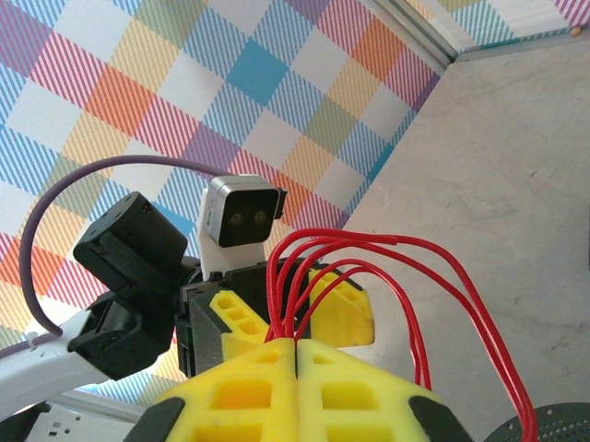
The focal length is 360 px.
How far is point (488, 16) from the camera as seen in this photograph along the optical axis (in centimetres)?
57.6

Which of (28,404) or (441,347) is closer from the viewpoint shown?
(28,404)

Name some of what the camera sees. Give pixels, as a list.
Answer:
- red cable (273, 297)

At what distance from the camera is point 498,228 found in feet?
1.411

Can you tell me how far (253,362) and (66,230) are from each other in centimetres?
70.8

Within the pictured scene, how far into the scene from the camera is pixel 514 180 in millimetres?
443

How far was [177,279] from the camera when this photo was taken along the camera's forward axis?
0.962 feet

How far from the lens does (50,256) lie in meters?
0.664

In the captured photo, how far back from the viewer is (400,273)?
53.4 centimetres

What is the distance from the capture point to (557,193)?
0.389m

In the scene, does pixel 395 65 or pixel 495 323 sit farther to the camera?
pixel 395 65

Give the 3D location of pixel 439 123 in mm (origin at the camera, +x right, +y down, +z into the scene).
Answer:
(259, -172, 629)

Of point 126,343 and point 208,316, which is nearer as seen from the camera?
point 208,316

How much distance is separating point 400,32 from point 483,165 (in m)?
0.365

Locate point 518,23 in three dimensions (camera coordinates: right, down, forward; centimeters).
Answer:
(34.9, -30.5, 55.0)

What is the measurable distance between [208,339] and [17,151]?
2.021 feet

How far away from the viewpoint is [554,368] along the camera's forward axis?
0.315 metres

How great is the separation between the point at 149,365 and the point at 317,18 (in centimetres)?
63.6
